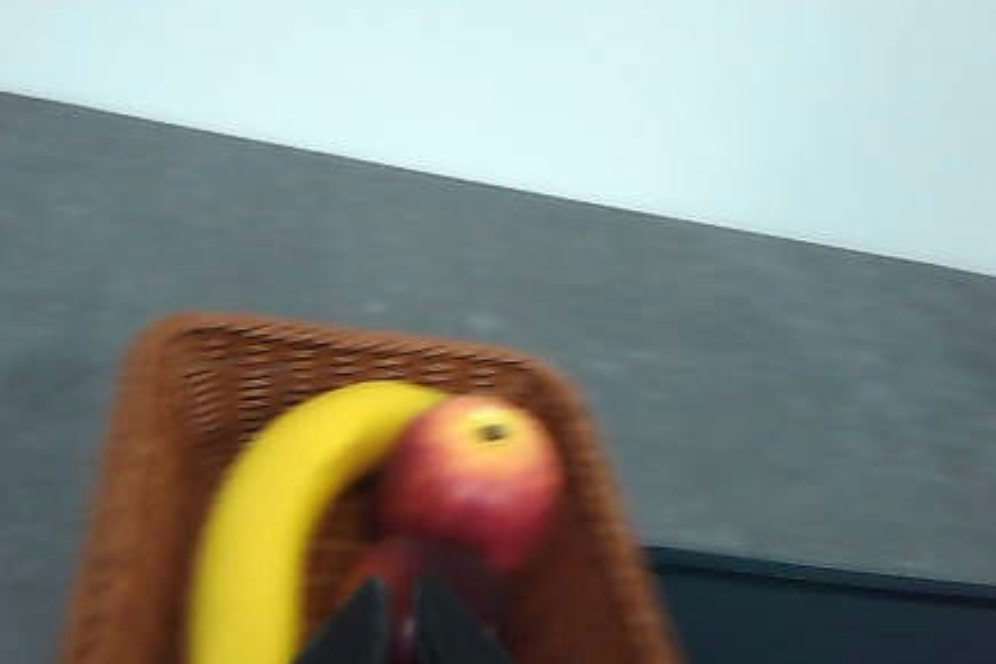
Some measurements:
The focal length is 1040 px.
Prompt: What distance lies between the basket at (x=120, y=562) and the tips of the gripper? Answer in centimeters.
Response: 22.3 cm

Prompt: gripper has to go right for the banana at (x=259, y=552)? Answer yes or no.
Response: no

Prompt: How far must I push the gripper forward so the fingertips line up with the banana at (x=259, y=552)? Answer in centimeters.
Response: 20.3 cm

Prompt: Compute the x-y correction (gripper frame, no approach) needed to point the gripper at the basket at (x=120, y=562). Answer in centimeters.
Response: 8.9 cm to the left, 10.3 cm down

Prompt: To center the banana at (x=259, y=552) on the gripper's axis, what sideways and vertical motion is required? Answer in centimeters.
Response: 4.9 cm to the left, 11.5 cm down

